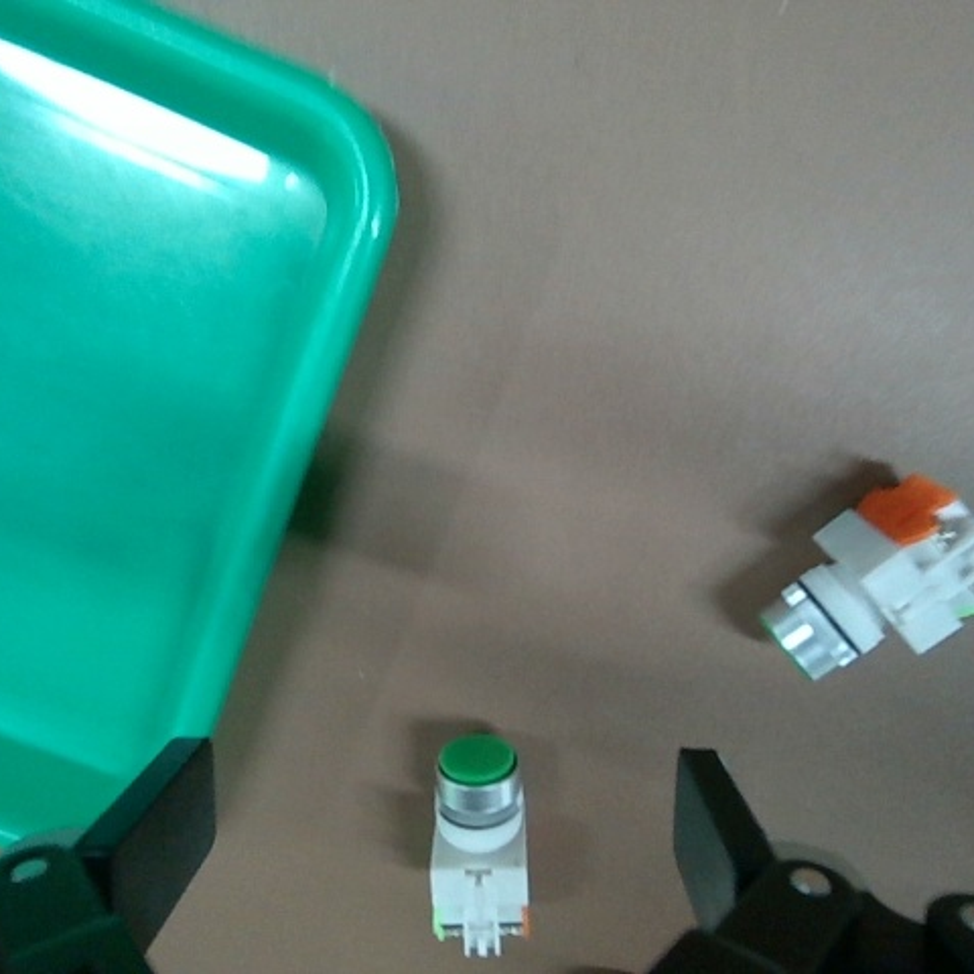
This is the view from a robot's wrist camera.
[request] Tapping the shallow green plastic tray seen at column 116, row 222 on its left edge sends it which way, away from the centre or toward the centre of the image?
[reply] Toward the centre
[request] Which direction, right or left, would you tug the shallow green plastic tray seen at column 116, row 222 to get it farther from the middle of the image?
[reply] Left
